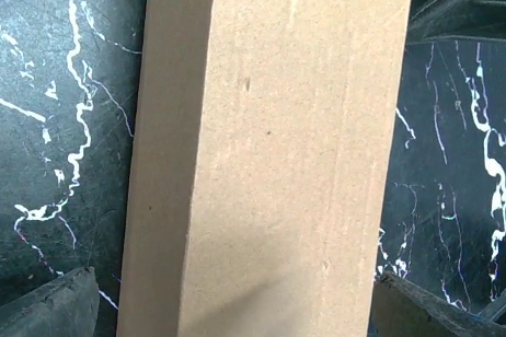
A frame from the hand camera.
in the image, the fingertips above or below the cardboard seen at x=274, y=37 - Below.
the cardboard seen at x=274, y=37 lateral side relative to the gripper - Right.
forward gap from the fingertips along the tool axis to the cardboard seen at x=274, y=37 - 63 mm.
